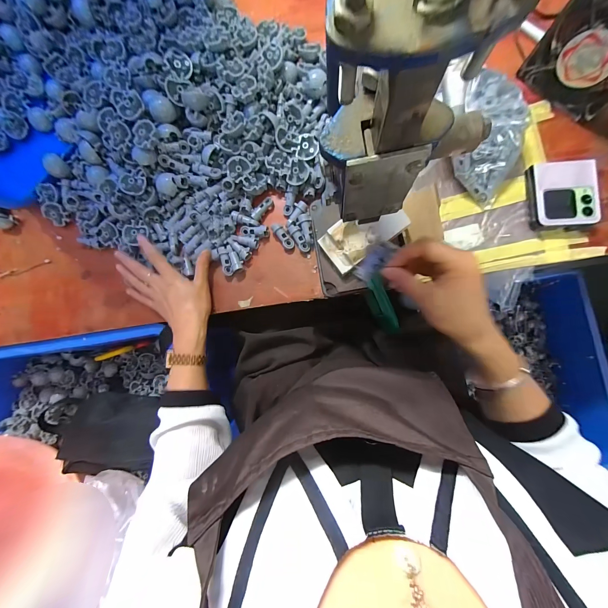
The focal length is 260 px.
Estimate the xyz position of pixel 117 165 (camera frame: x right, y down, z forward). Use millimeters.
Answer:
(-295, -219, 418)

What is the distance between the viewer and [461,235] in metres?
0.375

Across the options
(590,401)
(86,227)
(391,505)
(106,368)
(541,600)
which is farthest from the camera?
(590,401)

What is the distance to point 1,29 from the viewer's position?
43.5cm

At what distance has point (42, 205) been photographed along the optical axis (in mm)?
441

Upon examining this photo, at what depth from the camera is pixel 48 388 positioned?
0.587m

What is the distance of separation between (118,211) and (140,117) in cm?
13.8

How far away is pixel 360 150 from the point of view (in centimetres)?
16.3

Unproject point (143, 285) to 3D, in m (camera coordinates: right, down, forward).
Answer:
(-0.241, -0.028, 0.396)

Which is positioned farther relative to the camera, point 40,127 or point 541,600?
point 40,127

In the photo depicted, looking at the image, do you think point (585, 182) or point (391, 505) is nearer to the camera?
point (391, 505)

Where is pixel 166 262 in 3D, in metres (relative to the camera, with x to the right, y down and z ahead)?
(-0.201, -0.060, 0.384)

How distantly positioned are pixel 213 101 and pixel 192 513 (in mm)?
502

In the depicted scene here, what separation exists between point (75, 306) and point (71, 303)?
1.1 centimetres

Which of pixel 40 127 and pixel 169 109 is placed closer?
pixel 169 109

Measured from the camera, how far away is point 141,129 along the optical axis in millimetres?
379

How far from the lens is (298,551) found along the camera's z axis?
199mm

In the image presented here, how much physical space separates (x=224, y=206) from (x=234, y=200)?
0.022 metres

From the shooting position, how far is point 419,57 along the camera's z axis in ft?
0.324

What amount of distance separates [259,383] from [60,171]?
0.483m

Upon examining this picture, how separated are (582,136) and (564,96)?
0.206ft

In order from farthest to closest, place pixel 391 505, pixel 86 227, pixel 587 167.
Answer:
1. pixel 86 227
2. pixel 587 167
3. pixel 391 505

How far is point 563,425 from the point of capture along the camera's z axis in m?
0.281
